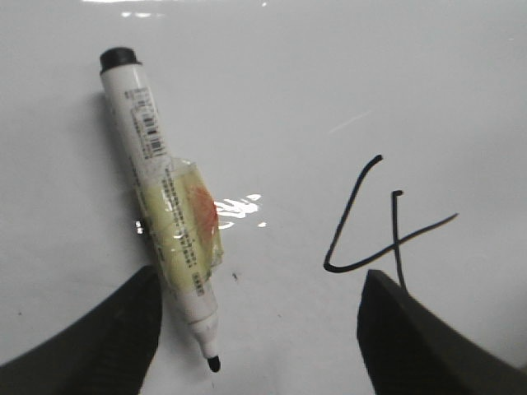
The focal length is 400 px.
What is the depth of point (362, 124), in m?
0.198
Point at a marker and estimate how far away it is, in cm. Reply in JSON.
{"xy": [169, 214], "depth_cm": 15.2}
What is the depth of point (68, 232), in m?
0.155
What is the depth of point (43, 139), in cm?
15.0
